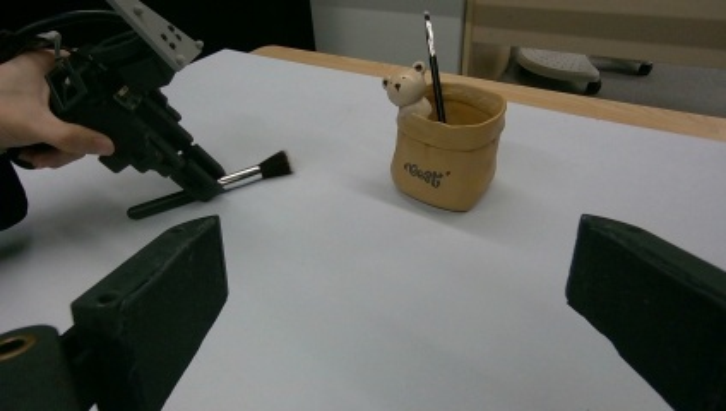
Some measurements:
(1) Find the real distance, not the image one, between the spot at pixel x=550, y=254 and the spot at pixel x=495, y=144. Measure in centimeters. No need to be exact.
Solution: 8
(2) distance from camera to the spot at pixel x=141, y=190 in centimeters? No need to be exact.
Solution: 35
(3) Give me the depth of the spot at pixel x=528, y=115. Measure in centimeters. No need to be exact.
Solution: 40
